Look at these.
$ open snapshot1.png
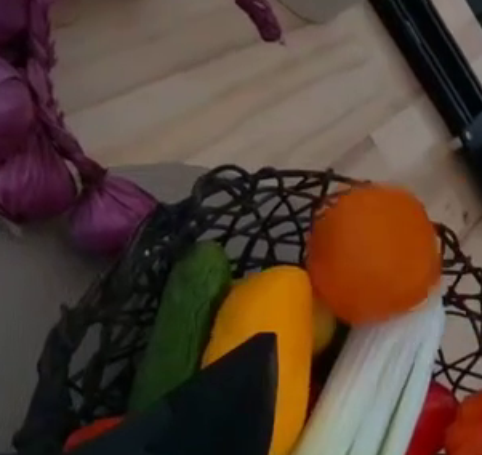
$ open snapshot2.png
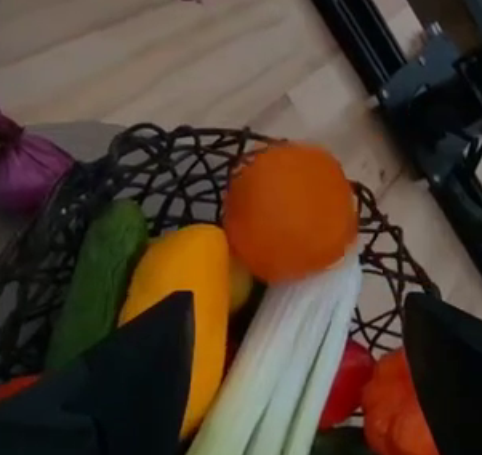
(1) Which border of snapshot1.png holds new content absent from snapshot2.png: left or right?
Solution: left
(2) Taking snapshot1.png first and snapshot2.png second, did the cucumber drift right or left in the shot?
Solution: left
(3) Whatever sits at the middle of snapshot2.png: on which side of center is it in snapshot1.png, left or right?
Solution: right
